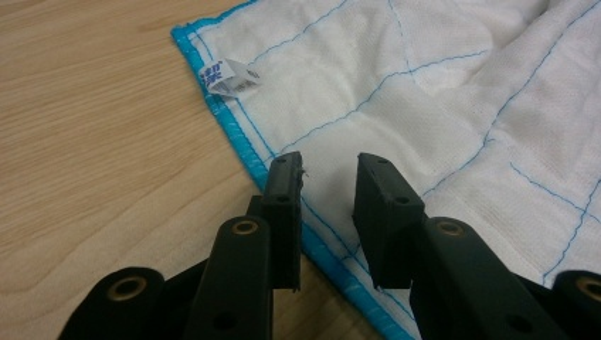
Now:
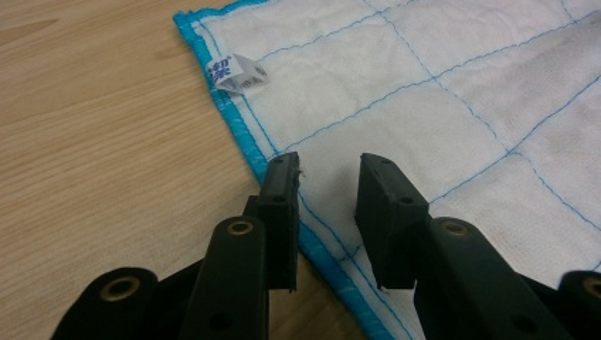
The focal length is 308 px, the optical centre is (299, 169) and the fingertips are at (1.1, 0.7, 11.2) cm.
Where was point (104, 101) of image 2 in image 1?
[89, 65]
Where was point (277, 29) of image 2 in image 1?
[264, 26]
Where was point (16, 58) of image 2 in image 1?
[6, 29]
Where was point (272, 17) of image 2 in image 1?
[261, 16]
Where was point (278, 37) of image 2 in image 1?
[266, 33]
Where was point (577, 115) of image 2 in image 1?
[538, 93]
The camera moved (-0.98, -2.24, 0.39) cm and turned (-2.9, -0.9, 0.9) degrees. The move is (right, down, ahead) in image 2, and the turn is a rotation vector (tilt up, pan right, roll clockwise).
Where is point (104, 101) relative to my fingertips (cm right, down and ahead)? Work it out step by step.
In image 1: (89, 65)
Lens distortion: small
Corrected for the turn = (89, 65) rotated by (2.9, 0.9, -0.9) degrees = (91, 52)
Shift in y = 52 − 101 = -49 px
Pixels from centre = 52 − 169 = -117 px
Depth = (focal length × move down − pixels from centre × move ahead) / shift = (308 × (-2.24) − (-117) × 0.39) / (-49) = (-689.92 − (-45.63)) / (-49) = -644.29 / (-49) = 13.1 cm
Right of the camera = (x − centre x) × depth / focal length = (104 − 299) × 13.1 / 308 = -8.3 cm
Down from the camera = (y − centre y) × depth / focal length = (101 − 169) × 13.1 / 308 = -2.9 cm
Offset = (right, down, depth) − fingertips = (-8.3, -2.9, 13.1) − (1.1, 0.7, 11.2) = (-9.4, -3.6, 1.9) cm
Would the fingertips close on that exact spot? no
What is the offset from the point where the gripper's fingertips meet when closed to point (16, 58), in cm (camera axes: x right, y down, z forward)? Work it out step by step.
In image 1: (6, 29)
Lens distortion: small
Corrected for the turn = (6, 29) rotated by (2.9, 0.9, -0.9) degrees = (6, 17)
Shift in y = 17 − 58 = -41 px
Pixels from centre = 17 − 169 = -152 px
Depth = (focal length × move down − pixels from centre × move ahead) / shift = (308 × (-2.24) − (-152) × 0.39) / (-41) = (-689.92 − (-59.28)) / (-41) = -630.64 / (-41) = 15.4 cm
Right of the camera ≈ -14.3 cm
Down from the camera ≈ -5.6 cm
Offset = (right, down, depth) − fingertips = (-14.3, -5.6, 15.4) − (1.1, 0.7, 11.2) = (-15.4, -6.3, 4.2) cm
Would the fingertips close on that exact spot? no
